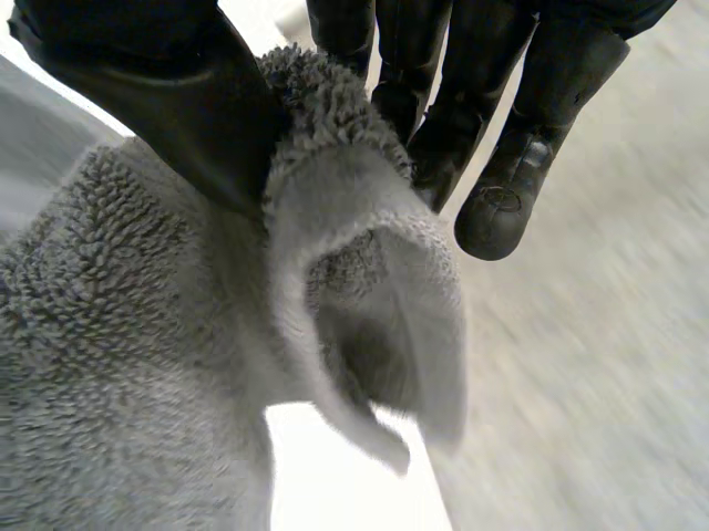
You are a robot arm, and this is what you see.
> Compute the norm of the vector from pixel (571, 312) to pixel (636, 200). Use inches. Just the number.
6.3
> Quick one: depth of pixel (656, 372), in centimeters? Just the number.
50.0
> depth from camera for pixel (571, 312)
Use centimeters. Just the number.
55.0
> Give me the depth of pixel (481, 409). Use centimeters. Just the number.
58.1
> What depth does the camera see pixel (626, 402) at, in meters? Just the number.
0.509
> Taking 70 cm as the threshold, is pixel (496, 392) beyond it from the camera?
No.
